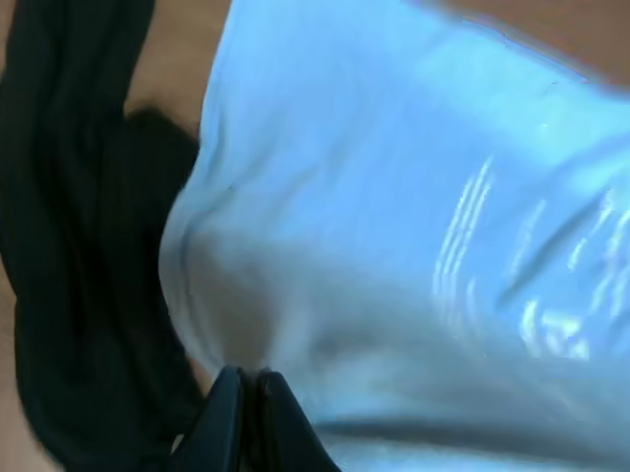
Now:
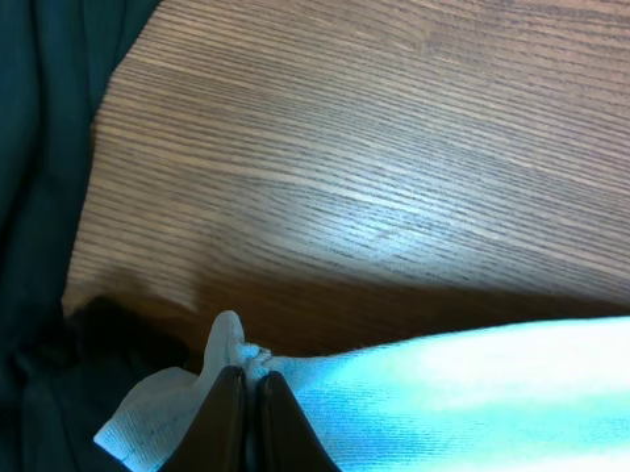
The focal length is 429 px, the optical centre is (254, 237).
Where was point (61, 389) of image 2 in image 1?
[127, 150]
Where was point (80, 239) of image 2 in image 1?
[138, 73]
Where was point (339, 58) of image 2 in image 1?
out of view
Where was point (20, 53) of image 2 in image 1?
out of view
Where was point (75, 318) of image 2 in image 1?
[133, 119]
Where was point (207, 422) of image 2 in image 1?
on the gripper
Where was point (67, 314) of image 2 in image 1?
[126, 119]
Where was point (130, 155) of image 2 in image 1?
[175, 23]
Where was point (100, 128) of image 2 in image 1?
[157, 3]
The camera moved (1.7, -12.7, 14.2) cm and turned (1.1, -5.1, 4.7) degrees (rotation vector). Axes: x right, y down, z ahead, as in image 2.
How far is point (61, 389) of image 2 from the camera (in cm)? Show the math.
Same point in image 1: (127, 150)
Lens distortion: small
Corrected for the turn = (127, 150) rotated by (-1.1, 5.1, -4.7) degrees = (162, 169)
Shift in y = 169 − 389 = -220 px
Pixels from centre = 169 − 237 = -68 px
Depth = (focal length × move down − pixels from centre × move ahead) ÷ shift = (429 × (-12.7) − (-68) × 14.2) ÷ (-220) = (-5448.3 − (-965.6)) ÷ (-220) = -4482.7 ÷ (-220) = 20.4 cm
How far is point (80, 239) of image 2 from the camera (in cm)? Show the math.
Same point in image 1: (138, 73)
Lens distortion: small
Corrected for the turn = (138, 73) rotated by (-1.1, 5.1, -4.7) degrees = (166, 94)
Shift in y = 94 − 239 = -145 px
Pixels from centre = 94 − 237 = -143 px
Depth = (focal length × move down − pixels from centre × move ahead) ÷ shift = (429 × (-12.7) − (-143) × 14.2) ÷ (-145) = (-5448.3 − (-2030.6)) ÷ (-145) = -3417.7 ÷ (-145) = 23.6 cm
